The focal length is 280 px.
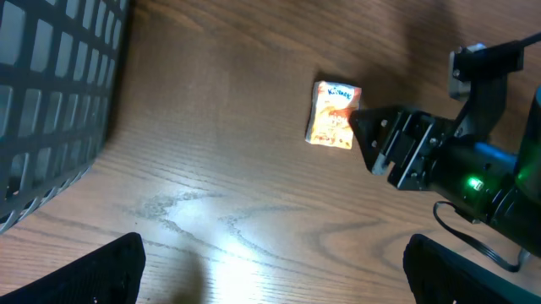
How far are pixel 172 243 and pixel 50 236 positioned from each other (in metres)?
0.133

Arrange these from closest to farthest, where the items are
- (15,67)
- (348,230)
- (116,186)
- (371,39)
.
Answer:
(15,67)
(116,186)
(371,39)
(348,230)

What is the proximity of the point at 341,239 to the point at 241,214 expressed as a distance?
0.139 meters

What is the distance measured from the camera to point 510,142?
390mm

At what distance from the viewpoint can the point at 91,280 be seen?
0.072 m

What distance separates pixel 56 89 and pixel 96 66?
59 mm

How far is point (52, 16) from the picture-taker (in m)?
0.147

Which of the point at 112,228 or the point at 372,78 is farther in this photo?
the point at 372,78

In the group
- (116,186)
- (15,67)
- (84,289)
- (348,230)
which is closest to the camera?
(84,289)

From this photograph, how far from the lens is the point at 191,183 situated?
0.326 meters

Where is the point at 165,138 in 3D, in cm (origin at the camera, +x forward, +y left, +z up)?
(31.5, 12.3, 1.7)

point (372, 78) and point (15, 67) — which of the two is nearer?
point (15, 67)

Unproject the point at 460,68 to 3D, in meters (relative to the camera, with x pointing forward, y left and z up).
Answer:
(0.225, -0.156, 0.070)

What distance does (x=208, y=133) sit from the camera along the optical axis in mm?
322

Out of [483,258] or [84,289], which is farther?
[483,258]

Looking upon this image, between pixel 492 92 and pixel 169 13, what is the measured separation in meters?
0.323

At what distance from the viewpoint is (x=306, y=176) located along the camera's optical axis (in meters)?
0.348

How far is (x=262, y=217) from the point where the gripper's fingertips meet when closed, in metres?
0.254

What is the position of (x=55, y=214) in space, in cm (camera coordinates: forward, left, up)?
(30.6, 24.4, -7.0)

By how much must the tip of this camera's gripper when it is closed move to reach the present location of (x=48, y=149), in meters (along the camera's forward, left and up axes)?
(0.079, 0.143, 0.036)

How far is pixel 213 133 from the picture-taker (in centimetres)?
32.3

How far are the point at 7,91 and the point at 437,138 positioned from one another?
279mm

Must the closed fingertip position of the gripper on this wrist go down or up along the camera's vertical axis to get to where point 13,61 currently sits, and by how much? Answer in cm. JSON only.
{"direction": "up", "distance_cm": 7.6}

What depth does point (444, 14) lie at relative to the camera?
35.1cm

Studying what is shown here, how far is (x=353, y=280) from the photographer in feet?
1.237

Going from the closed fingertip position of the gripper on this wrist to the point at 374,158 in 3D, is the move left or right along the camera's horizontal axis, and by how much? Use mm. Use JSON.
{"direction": "right", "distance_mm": 94}

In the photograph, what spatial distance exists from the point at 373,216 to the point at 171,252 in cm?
26.4
